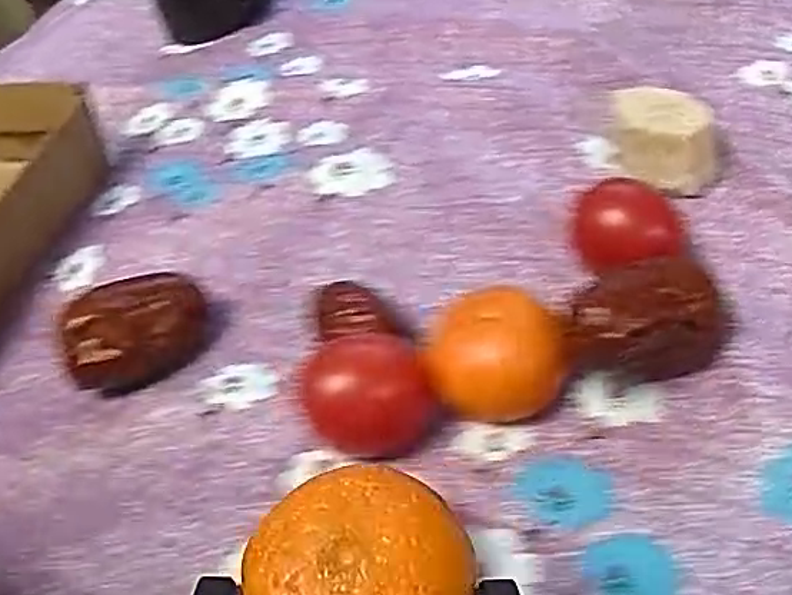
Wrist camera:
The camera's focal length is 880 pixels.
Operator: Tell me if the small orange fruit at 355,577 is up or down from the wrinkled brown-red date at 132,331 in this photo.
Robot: Down
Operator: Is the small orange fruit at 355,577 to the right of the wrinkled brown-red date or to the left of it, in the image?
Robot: Right
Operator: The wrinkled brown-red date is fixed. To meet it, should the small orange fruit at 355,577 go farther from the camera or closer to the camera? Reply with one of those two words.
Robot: Farther
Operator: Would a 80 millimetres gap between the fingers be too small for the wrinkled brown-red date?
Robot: No
